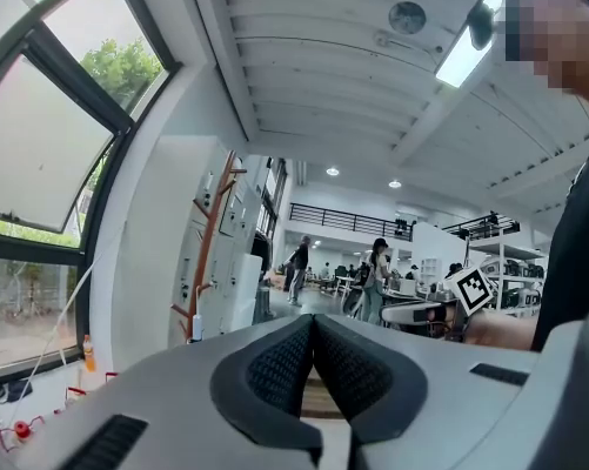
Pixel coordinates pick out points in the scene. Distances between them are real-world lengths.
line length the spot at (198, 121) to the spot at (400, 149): 2.3 metres.
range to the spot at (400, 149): 1.9 metres.
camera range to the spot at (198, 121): 1.2 metres.
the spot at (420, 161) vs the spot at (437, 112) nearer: The spot at (437, 112).
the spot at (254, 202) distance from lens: 1.7 metres.
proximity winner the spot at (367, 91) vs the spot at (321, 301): The spot at (367, 91).
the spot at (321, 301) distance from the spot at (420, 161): 3.9 metres.
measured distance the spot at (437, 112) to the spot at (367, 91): 0.7 metres.
